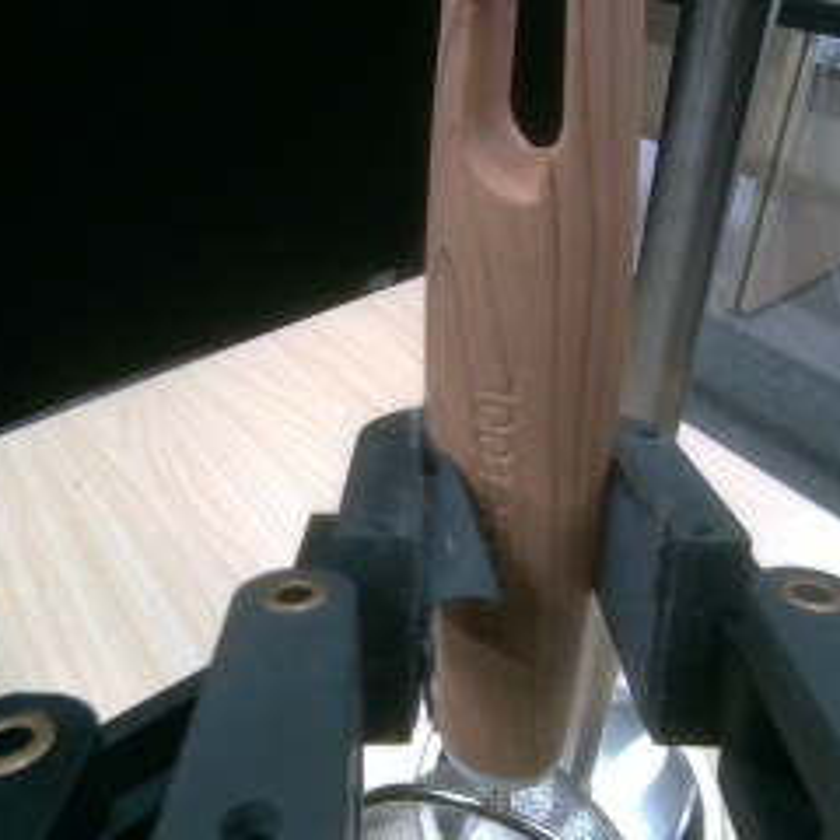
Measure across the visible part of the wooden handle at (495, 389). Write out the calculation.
Real size: about 2.2 cm
Opposite edges: (428, 387), (617, 395)
Size in the image = sqrt((617 - 428)^2 + (395 - 387)^2) = 189 px
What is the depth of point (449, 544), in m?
0.09
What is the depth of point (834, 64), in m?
1.53
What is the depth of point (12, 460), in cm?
57.2
